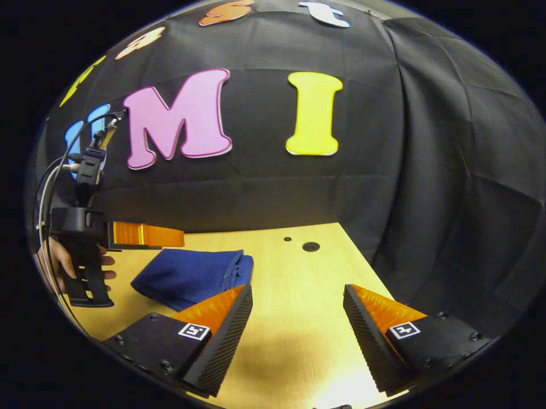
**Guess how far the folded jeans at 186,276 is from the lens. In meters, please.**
About 0.393 m.

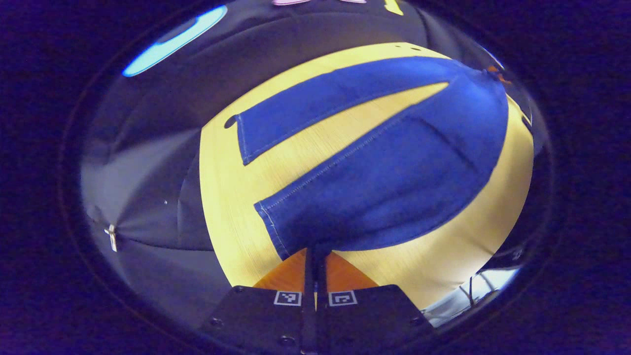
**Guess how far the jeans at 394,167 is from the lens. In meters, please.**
About 0.176 m.

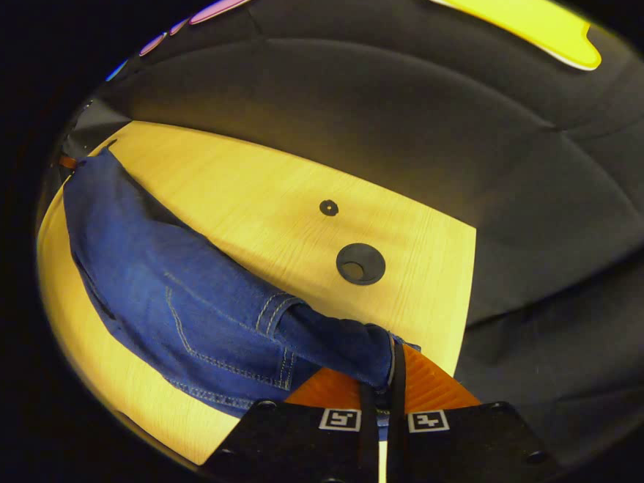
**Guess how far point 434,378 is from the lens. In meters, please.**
About 0.082 m.

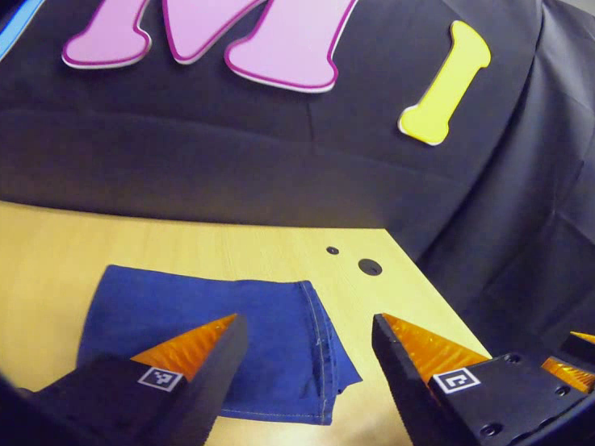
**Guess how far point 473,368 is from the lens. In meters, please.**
About 0.063 m.

